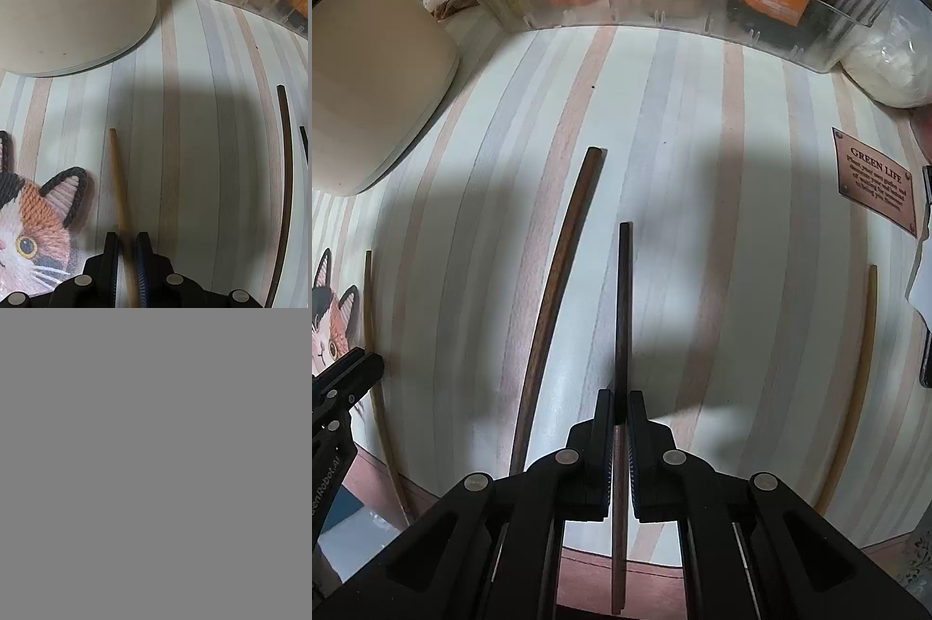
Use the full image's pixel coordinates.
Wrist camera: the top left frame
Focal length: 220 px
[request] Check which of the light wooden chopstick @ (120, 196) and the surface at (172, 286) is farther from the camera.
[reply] light wooden chopstick @ (120, 196)
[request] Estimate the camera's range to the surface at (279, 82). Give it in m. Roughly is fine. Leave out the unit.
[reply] 0.17
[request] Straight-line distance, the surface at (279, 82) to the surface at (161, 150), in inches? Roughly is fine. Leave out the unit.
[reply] 5
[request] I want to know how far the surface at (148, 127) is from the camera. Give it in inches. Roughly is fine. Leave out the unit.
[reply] 6
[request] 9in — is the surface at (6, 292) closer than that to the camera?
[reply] yes
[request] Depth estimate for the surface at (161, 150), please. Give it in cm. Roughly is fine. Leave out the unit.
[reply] 14
